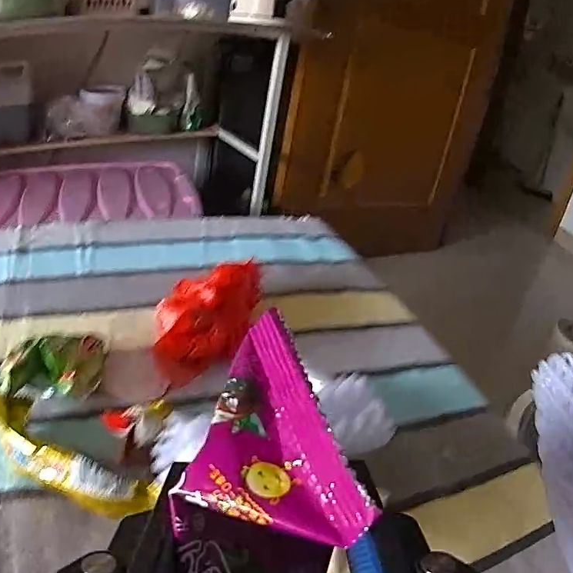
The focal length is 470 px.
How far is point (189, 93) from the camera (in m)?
1.131
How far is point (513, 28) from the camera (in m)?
2.137
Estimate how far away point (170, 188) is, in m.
1.028
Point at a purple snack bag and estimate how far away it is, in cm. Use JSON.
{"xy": [273, 477], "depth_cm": 9.7}
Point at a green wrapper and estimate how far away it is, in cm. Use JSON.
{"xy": [57, 365], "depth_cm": 24.2}
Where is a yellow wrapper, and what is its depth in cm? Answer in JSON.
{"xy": [64, 468], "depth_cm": 19.8}
